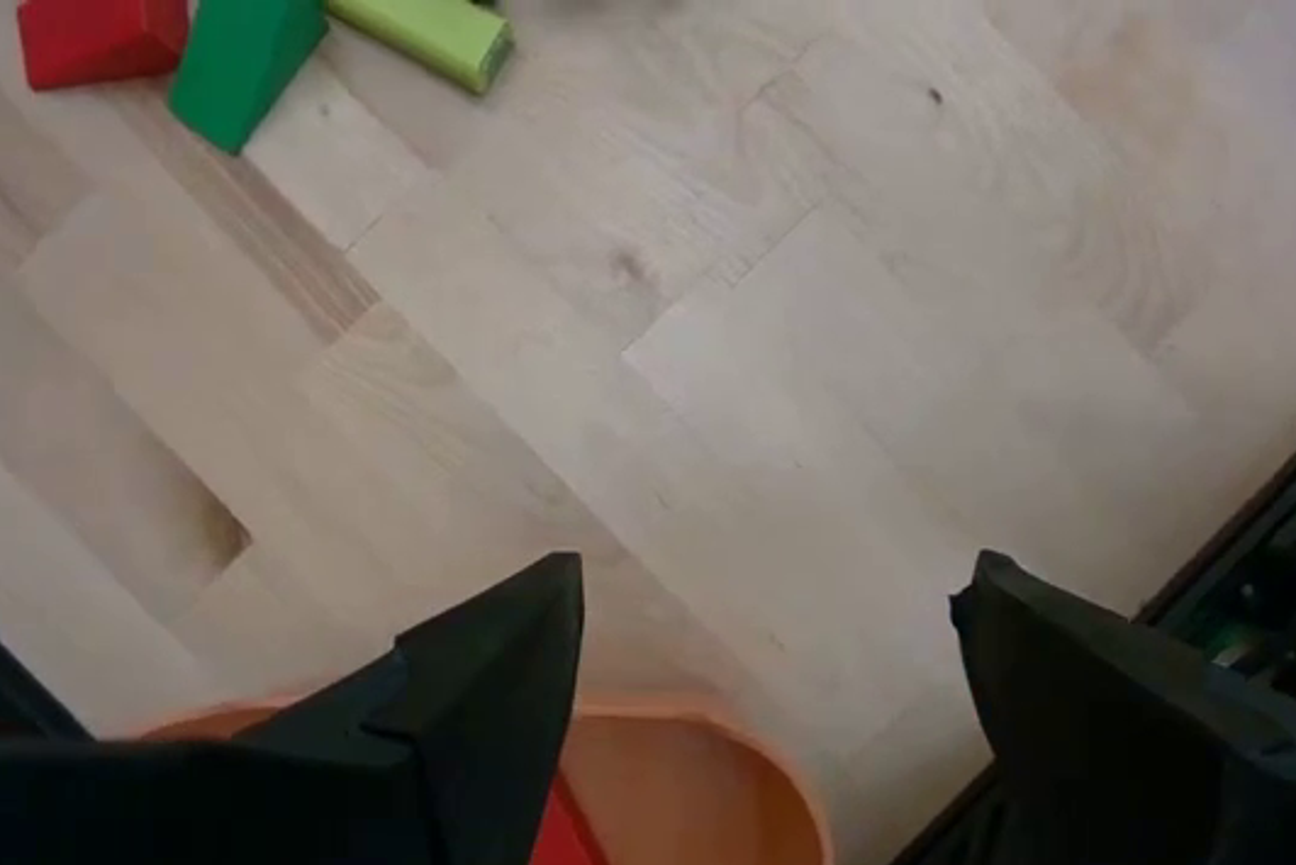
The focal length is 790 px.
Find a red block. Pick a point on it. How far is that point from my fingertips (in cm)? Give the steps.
Where the fingertips would meet: at (780, 578), depth ≈ 10.9 cm
Red block: at (96, 40), depth ≈ 26.8 cm
Forward = object depth - fingertip depth = 26.8 - 10.9 = 15.9 cm
Right of the fingertips ≈ -22.0 cm
Down from the fingertips ≈ -15.7 cm
Straight-line distance = √(forward² + right² + down²) = √(15.9² + (-22.0)² + (-15.7)²) = 31.4 cm
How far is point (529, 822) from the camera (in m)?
0.083
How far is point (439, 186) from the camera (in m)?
0.289
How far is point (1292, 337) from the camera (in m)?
0.296
